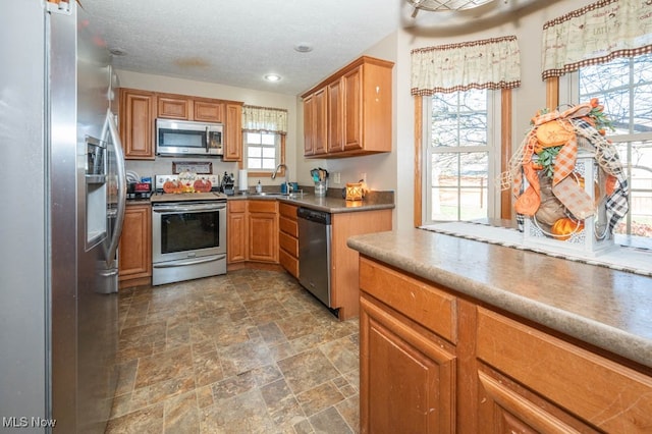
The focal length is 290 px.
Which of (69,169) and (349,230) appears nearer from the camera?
(69,169)

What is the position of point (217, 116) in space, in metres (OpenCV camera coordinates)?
(-1.43, -1.32, 3.86)

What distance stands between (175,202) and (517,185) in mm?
3168

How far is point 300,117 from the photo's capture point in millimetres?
4492

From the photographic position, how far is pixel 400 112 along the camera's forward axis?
103 inches

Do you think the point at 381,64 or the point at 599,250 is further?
the point at 381,64

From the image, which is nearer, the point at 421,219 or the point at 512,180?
the point at 512,180

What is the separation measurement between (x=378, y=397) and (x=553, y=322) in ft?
2.40

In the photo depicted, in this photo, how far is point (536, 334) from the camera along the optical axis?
1.88 ft

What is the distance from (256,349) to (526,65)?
286 cm

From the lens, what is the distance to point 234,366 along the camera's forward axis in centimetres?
185

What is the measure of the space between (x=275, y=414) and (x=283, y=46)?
306 cm

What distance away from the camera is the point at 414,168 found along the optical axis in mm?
2686

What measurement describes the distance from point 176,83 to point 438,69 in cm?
319

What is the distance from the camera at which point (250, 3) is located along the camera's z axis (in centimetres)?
224

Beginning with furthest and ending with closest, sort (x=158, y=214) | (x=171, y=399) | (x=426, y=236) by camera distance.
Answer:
(x=158, y=214)
(x=171, y=399)
(x=426, y=236)

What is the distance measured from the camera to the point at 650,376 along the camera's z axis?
437 mm

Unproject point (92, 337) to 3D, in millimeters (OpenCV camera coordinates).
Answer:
(-877, 453, 1103)

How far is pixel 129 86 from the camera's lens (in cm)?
355

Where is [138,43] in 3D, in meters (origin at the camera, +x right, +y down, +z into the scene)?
(-1.84, -1.70, 2.87)

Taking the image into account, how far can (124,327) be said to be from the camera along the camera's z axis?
7.58 feet

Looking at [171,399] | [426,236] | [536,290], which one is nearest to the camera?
[536,290]

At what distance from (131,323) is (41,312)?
5.95 feet
